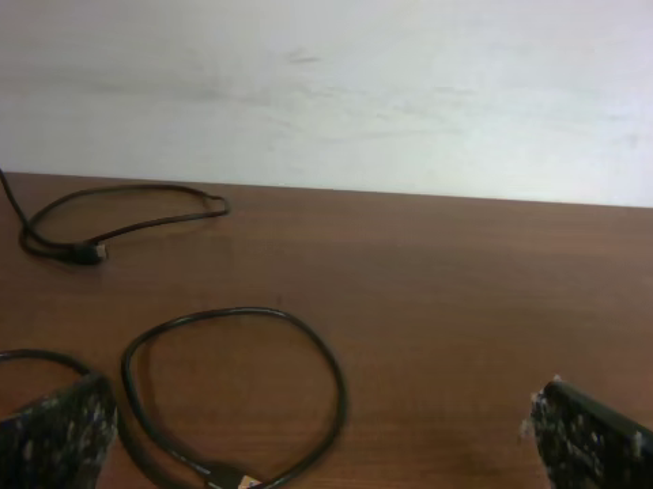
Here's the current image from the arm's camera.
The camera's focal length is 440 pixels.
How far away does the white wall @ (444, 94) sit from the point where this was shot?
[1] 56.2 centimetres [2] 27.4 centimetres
[1] 56.2 centimetres
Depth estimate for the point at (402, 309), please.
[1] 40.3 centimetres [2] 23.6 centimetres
[1] 40.3 centimetres
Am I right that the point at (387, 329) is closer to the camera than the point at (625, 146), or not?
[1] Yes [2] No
[1] Yes
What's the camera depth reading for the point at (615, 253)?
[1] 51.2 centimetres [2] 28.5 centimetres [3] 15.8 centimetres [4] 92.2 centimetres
[1] 51.2 centimetres
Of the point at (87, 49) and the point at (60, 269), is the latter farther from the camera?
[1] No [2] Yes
[1] No
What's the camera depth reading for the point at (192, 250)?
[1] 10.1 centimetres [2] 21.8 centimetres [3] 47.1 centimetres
[3] 47.1 centimetres
